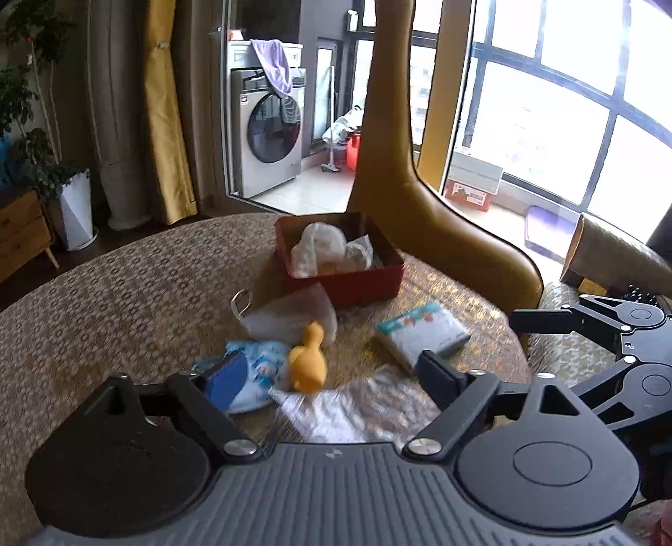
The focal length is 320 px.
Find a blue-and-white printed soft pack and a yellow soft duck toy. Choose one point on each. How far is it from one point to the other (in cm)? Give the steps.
Blue-and-white printed soft pack: at (261, 370), depth ≈ 36.3 cm
Yellow soft duck toy: at (309, 361), depth ≈ 35.7 cm
Offset in the image plane ≈ 6.1 cm
Depth offset = 36.3 − 35.7 = 0.6 cm
Distance = √(offset in the image plane² + depth offset²) = √(6.1² + 0.6²) = 6.1 cm
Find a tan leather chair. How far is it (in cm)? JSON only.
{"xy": [420, 210], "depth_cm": 80.8}
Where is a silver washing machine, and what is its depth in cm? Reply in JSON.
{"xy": [269, 143], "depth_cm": 182.7}
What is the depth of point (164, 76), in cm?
109.5
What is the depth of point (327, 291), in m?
0.451
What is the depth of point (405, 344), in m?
0.400
